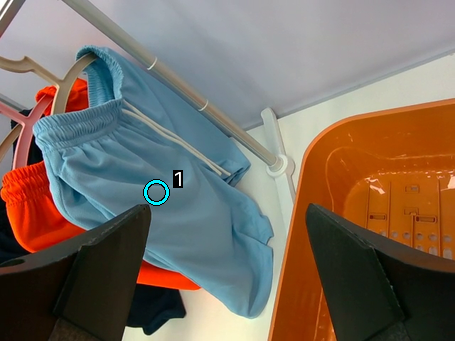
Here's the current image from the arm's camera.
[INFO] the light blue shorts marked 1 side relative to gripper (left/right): left
